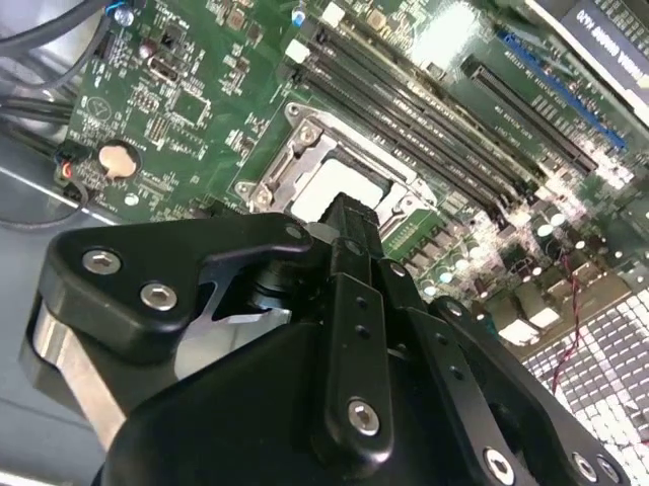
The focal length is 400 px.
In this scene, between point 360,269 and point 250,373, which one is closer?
point 250,373

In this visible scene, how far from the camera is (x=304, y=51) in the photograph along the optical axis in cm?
17.6

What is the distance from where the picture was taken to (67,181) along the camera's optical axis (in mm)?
240

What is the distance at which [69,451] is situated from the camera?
0.154 metres

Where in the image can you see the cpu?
[340, 186]

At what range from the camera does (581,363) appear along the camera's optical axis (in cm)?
31.7

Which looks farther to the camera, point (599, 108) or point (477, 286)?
point (477, 286)

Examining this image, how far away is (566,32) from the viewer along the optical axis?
0.121 m

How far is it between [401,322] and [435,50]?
0.476 feet

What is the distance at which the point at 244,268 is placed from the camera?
10.6cm

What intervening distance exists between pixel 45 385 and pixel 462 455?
80mm

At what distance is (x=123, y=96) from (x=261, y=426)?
7.98 inches

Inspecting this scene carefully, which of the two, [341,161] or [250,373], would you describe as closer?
[250,373]

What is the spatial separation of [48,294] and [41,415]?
12.5cm

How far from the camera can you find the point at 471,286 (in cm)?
28.0

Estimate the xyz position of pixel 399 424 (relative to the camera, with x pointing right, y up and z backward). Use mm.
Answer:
(14, -34, -74)

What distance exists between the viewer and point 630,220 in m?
0.232

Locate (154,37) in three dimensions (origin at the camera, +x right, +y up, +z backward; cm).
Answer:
(-8.1, 9.7, -19.0)
